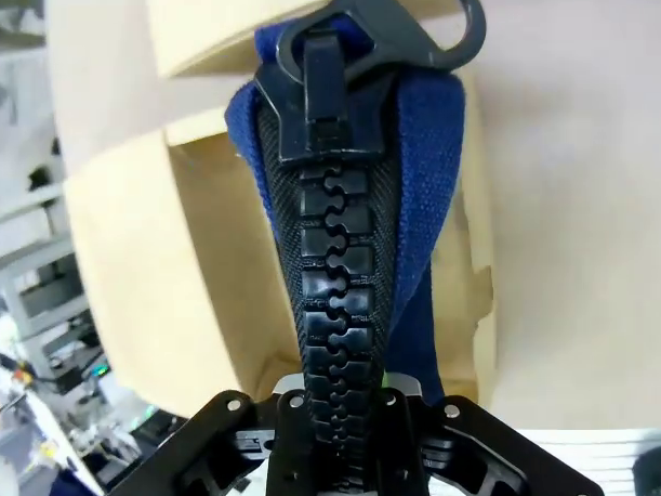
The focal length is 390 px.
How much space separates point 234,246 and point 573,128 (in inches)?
9.99

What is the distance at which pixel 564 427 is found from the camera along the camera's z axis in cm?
27.4

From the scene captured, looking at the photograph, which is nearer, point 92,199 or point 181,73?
point 181,73

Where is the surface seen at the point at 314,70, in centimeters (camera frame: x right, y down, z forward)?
(-0.3, -3.7, 7.7)

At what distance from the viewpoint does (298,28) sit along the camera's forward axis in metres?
0.08

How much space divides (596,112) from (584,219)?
0.231ft

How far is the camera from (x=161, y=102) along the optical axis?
0.34 m

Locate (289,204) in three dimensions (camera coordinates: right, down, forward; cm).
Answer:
(-0.8, -0.9, 7.9)

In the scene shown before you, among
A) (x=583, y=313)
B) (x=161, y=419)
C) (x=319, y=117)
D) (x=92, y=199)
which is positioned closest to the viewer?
(x=319, y=117)

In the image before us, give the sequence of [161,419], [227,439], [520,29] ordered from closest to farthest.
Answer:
[227,439], [520,29], [161,419]

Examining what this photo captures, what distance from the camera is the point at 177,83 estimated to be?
0.32 m

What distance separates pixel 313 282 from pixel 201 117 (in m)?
0.18

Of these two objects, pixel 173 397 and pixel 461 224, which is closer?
pixel 461 224

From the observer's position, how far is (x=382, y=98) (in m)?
0.08

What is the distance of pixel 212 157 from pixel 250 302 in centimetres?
11.7

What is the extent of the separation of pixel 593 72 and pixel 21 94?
10.724 ft

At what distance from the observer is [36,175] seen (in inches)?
88.19

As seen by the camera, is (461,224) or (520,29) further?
(461,224)

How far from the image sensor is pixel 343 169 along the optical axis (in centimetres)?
7.6

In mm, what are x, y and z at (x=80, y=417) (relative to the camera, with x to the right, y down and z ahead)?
(-1292, 866, 1613)

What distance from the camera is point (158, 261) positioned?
0.921ft

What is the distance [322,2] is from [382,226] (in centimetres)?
14.1

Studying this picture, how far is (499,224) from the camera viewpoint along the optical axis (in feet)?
0.82
